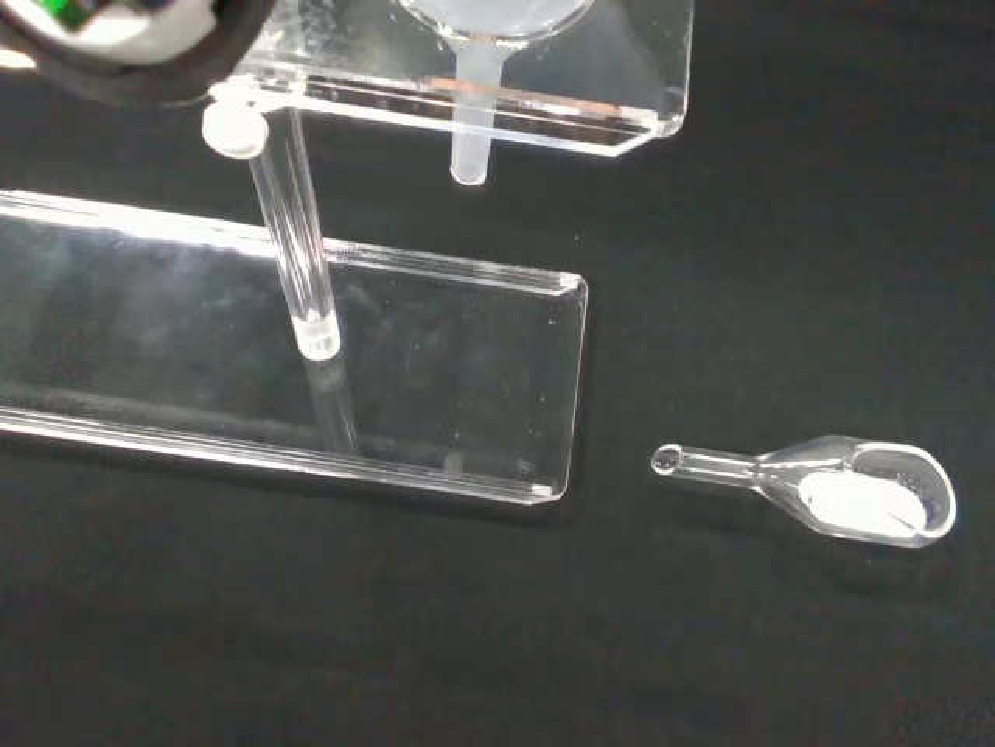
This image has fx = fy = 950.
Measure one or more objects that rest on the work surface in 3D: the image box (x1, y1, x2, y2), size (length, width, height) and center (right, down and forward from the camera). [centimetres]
1. glass weighing funnel: [651, 436, 956, 548]; [10.4, 3.2, 1.8]; [11.0, 4.0, 34.1] cm

